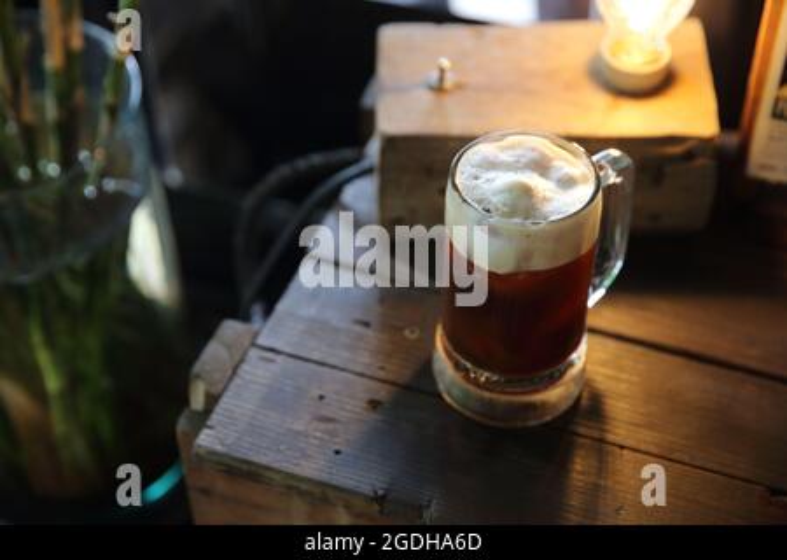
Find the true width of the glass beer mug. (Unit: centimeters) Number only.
7.6
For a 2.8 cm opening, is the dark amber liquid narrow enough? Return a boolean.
False
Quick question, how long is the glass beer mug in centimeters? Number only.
13.7
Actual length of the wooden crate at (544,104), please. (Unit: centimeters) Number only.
18.0
